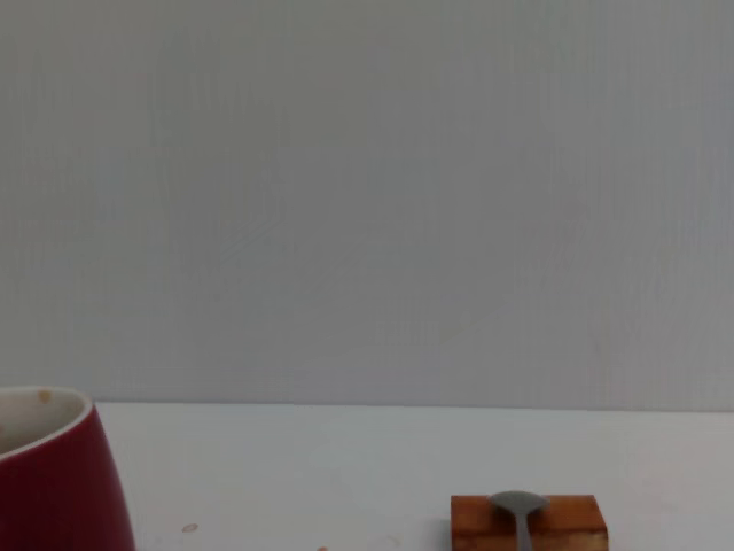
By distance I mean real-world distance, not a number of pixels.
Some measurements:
[INFO] Euclidean point <262, 521>–point <625, 326>: 24.4 centimetres.
[INFO] point <91, 504> or point <233, 529> farther away: Point <233, 529>.
[INFO] point <625, 326> camera distance: 42.5 centimetres.
[INFO] point <262, 521> distance to camera: 32.2 centimetres.
[INFO] camera-to-point <702, 246> distance: 40.9 centimetres.
